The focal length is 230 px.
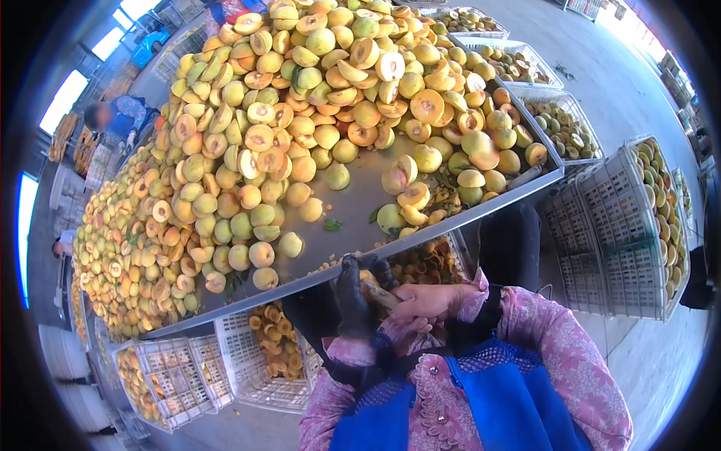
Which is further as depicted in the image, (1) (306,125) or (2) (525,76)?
(2) (525,76)

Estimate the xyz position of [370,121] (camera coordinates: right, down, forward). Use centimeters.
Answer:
(-0.2, -23.9, 46.0)

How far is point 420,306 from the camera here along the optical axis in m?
0.311

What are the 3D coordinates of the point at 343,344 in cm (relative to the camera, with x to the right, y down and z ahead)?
(-4.4, 18.3, 34.1)

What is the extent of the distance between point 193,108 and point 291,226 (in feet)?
1.280

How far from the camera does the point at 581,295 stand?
597 mm

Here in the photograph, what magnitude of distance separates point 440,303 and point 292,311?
0.333 meters

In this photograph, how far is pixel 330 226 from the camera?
488 millimetres

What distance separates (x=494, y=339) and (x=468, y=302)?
0.070 m

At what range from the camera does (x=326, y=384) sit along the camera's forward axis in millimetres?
313

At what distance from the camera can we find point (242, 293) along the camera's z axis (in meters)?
0.497

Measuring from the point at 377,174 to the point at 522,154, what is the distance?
35.5cm

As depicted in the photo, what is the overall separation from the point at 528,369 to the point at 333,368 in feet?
0.979

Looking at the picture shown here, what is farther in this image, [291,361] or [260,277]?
[291,361]

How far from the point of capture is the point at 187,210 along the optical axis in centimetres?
42.8

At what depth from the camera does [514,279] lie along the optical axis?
0.379m

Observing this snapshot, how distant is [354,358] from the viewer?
332 millimetres

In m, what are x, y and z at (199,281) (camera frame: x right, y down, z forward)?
(-0.539, 0.154, 0.563)

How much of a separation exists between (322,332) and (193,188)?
0.461m

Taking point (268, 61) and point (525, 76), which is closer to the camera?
point (268, 61)

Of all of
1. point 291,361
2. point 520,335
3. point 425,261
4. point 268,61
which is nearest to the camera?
point 520,335

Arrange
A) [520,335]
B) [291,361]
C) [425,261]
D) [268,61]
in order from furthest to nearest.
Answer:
[291,361]
[425,261]
[268,61]
[520,335]

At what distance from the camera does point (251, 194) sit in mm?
442
